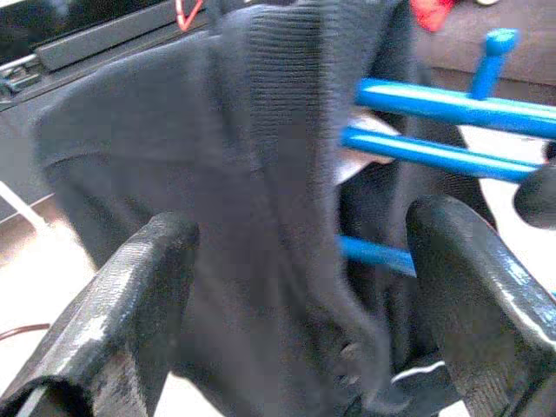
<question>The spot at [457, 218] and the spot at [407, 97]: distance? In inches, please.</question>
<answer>1.5 in.</answer>
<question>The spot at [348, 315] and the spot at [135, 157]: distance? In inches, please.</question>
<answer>3.5 in.</answer>
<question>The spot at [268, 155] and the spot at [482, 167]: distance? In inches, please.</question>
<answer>2.4 in.</answer>
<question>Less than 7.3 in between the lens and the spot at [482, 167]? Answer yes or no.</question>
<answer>Yes.</answer>
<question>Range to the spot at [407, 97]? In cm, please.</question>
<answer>9.8 cm.</answer>
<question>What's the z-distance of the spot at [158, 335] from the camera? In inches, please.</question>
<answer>2.8 in.</answer>
